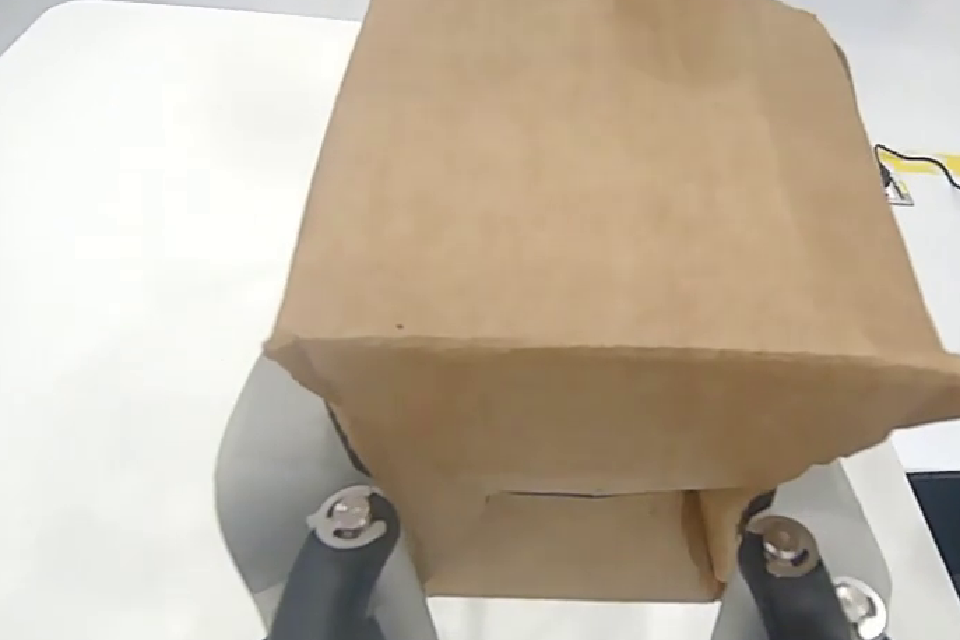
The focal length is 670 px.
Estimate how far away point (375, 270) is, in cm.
7.3
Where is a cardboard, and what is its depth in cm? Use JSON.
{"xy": [602, 280], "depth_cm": 7.3}
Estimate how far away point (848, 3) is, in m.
2.38
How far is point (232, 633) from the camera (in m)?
0.26
